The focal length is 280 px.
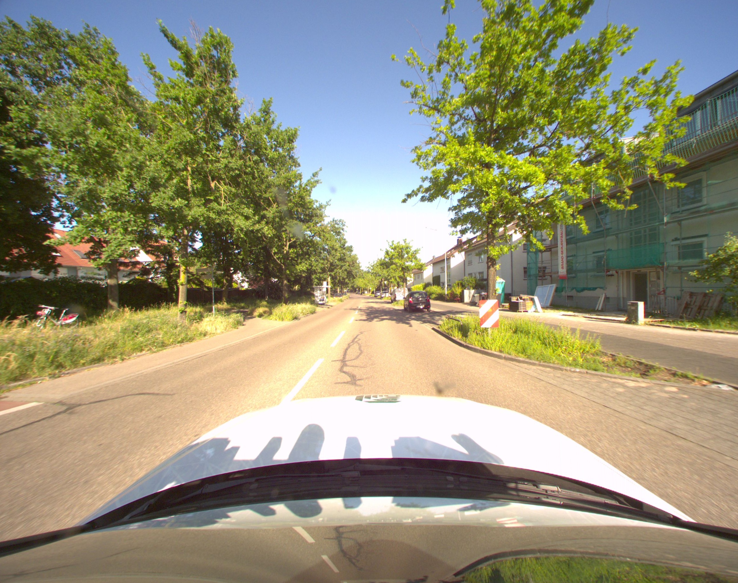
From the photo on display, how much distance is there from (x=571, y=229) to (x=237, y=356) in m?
20.8

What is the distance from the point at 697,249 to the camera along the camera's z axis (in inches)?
445

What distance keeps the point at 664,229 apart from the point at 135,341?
21.1 m

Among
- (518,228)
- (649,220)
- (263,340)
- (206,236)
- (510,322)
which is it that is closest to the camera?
(510,322)

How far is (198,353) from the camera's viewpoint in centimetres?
762

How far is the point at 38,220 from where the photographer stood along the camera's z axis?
43.7ft

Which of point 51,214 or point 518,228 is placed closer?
point 518,228

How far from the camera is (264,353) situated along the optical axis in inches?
286

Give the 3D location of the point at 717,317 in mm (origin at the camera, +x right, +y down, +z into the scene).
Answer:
(11445, 910, 9203)

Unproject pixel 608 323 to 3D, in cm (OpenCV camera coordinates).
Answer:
(858, 121, 1010)

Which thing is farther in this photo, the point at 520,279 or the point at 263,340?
the point at 520,279

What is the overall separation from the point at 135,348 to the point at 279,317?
819cm

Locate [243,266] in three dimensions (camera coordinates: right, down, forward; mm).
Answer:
(-13929, -2446, 29463)

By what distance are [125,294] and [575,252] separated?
1318 inches

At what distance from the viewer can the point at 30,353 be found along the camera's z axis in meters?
5.85

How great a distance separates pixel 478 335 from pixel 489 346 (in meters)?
0.78

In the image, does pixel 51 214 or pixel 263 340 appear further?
pixel 51 214

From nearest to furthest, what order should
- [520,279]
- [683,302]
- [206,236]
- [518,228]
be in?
[518,228]
[683,302]
[206,236]
[520,279]

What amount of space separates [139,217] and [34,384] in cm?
551

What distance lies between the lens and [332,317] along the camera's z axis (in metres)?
17.0

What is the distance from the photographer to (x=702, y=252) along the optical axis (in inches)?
438

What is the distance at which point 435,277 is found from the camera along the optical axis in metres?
56.4

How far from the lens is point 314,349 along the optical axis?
7401 millimetres
